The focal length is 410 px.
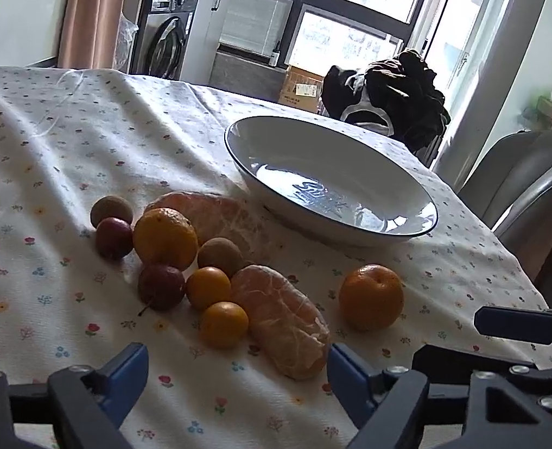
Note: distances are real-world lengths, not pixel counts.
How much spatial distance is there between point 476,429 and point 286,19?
3.023m

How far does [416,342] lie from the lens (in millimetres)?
257

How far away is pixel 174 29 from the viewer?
1811 millimetres

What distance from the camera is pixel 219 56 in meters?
2.737

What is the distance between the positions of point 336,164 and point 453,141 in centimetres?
109.8

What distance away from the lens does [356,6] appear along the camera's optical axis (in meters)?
2.511

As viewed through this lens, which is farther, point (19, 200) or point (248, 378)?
point (19, 200)

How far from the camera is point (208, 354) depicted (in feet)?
0.646

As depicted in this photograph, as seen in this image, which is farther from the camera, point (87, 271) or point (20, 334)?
point (87, 271)

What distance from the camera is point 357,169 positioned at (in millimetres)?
432

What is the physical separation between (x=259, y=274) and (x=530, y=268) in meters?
1.345

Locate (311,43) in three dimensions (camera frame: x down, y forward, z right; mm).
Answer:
(-1327, 2749, 281)

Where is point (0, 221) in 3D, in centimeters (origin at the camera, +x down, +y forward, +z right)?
(-0.5, 22.1, -18.0)

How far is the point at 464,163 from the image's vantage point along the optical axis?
1340 mm

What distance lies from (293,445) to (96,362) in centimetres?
10.2

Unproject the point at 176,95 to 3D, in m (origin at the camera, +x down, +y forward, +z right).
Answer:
(-0.177, 0.519, -0.132)

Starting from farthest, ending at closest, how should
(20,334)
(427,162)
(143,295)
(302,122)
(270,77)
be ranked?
(270,77), (427,162), (302,122), (143,295), (20,334)

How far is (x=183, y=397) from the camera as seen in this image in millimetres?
173

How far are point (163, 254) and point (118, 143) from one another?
0.182m

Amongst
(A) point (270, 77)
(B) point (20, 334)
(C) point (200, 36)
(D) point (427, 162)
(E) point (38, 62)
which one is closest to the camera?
(B) point (20, 334)

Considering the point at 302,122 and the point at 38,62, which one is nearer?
the point at 302,122

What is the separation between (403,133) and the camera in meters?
1.263

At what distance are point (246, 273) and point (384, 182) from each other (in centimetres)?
23.8
